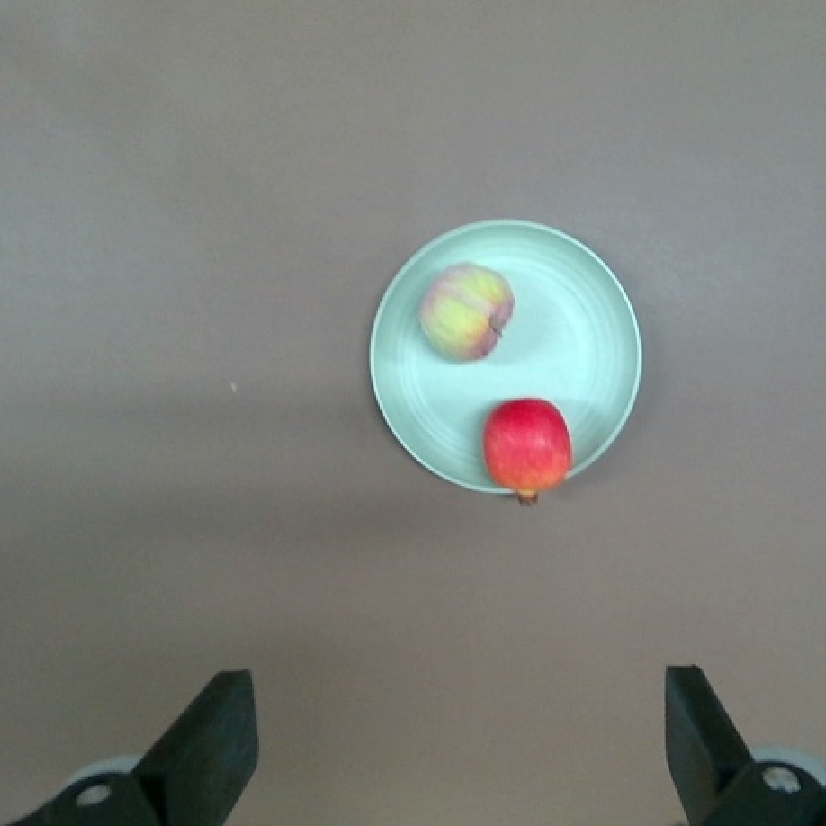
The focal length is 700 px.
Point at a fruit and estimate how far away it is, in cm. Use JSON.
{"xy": [524, 434], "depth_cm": 54.3}
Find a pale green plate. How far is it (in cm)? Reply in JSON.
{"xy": [567, 351], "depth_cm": 59.8}
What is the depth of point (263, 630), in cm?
63.7
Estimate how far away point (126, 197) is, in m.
0.583
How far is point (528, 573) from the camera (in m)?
0.630
